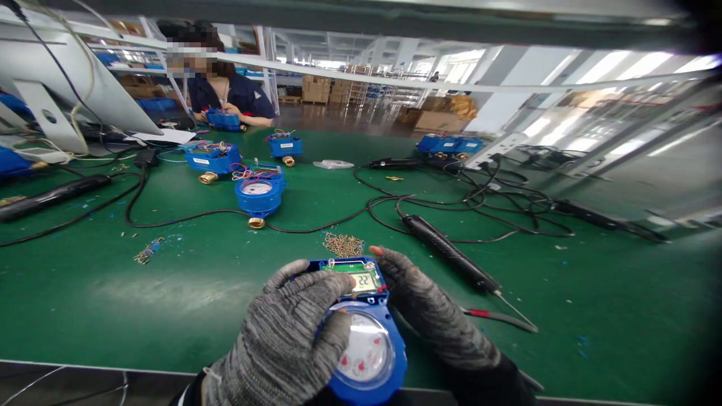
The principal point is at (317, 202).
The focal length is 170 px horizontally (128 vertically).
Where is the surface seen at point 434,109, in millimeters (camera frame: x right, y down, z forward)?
(3087, -3265, 4631)

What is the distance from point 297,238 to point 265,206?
11.4cm

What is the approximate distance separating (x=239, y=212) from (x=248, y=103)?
1043 millimetres

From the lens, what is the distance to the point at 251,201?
13.70 inches

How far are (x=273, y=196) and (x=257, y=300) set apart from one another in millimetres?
244

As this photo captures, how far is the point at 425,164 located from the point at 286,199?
60.0cm

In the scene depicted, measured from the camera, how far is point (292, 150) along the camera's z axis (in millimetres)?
609

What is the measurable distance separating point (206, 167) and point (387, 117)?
31.169ft

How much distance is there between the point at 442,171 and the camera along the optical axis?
688 millimetres

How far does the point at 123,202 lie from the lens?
448 mm

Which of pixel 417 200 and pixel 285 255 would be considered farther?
pixel 417 200

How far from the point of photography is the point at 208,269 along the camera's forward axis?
30.8 centimetres

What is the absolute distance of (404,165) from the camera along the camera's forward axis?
27.52 inches

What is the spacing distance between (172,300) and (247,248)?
0.446 ft

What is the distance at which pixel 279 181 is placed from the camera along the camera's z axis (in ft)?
1.28

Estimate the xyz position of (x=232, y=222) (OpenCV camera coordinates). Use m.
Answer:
(-0.197, 0.061, 0.398)

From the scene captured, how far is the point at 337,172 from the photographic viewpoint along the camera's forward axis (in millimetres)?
634

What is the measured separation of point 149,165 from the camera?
23.34 inches

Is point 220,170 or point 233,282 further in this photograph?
point 220,170

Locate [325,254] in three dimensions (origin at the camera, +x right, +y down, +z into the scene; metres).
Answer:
(0.014, 0.134, 0.338)
